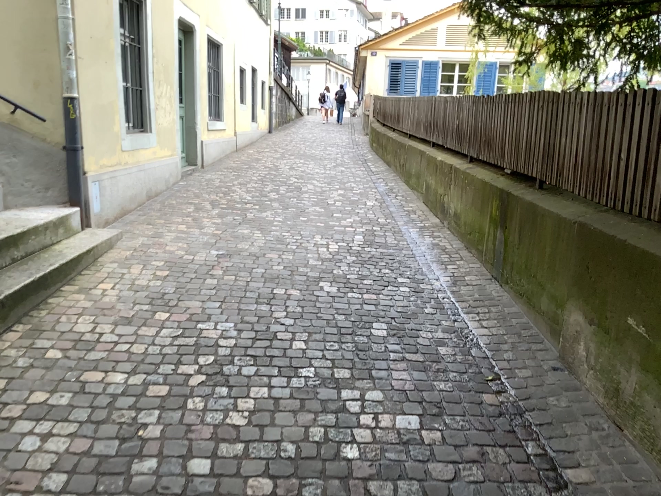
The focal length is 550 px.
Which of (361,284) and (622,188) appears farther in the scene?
(361,284)

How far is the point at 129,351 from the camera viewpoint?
285cm

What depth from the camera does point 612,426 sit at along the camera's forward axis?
2393 mm

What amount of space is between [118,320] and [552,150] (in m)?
2.86

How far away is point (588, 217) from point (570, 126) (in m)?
0.76

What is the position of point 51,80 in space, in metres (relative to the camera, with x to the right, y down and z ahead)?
(-2.26, -1.39, 4.52)

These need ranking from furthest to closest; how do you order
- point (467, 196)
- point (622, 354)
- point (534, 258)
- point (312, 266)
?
point (467, 196) > point (312, 266) > point (534, 258) > point (622, 354)

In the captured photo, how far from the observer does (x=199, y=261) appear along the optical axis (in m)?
4.29

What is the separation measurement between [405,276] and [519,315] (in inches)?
38.6

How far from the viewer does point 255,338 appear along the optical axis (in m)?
3.10

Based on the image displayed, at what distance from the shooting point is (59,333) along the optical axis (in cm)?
299

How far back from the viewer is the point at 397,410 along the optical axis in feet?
8.20

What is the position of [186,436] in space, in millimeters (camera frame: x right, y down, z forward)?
(-562, 760, 2213)

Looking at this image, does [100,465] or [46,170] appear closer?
[100,465]

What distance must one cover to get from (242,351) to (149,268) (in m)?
1.45

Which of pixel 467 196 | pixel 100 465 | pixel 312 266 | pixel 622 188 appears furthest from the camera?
pixel 467 196

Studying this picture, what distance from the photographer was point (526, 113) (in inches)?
154

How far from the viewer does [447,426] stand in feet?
7.89

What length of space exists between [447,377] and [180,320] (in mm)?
1562

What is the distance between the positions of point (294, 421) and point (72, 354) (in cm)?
124

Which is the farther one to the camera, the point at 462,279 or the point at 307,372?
the point at 462,279

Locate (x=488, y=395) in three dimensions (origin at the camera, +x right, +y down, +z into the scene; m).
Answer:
(0.80, 0.72, 2.67)

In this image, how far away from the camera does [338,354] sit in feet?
9.78
